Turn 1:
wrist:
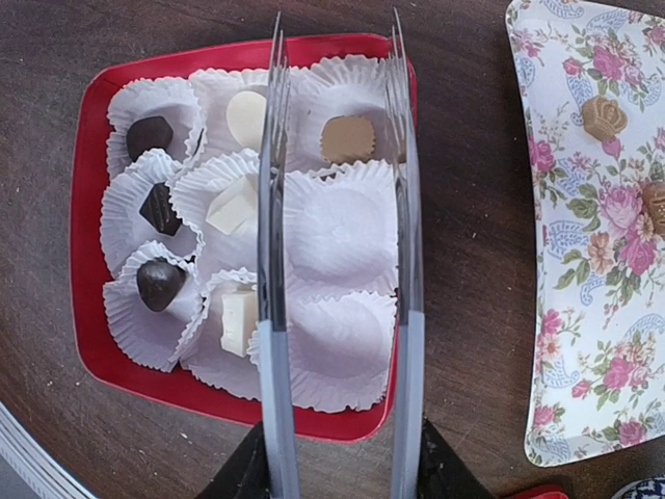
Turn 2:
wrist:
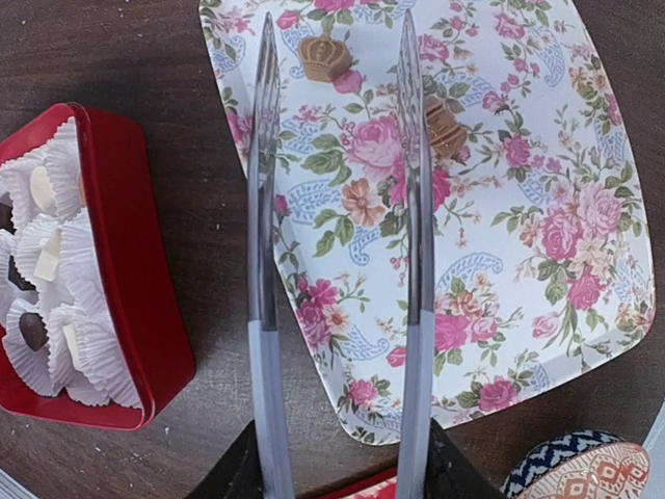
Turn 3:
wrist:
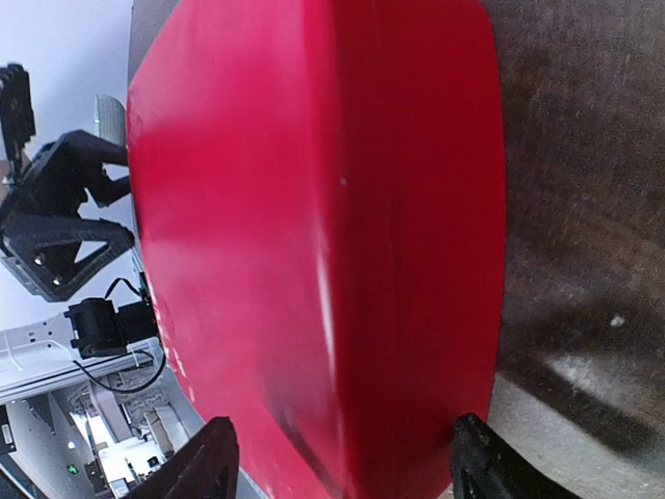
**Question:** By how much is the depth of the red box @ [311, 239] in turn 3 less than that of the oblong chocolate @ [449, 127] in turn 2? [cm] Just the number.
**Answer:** 9.6

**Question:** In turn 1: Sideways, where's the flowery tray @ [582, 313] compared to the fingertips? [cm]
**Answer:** 14.5 to the right

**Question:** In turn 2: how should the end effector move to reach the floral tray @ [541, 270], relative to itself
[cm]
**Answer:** 11.3 to the right, 0.4 up, 9.5 forward

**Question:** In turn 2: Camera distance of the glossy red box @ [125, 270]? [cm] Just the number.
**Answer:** 15.8

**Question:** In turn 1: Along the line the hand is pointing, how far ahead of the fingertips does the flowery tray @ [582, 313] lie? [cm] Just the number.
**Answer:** 8.1

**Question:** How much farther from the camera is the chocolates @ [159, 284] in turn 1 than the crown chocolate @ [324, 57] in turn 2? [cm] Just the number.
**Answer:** 3.9

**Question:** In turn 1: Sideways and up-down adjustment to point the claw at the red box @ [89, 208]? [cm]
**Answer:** 15.2 to the left, 3.8 up

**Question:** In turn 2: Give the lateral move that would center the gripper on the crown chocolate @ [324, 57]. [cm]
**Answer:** 0.8 to the left

